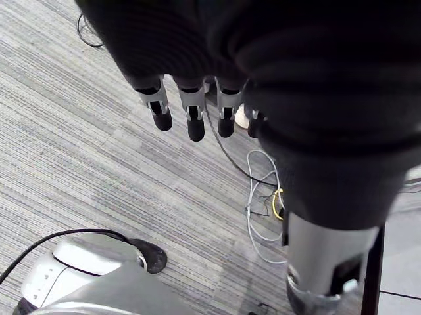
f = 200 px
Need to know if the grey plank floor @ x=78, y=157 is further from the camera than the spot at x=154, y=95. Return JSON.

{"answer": true}

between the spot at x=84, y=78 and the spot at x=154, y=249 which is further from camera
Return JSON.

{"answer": "spot at x=84, y=78"}

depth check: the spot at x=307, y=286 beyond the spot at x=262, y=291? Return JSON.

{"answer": false}

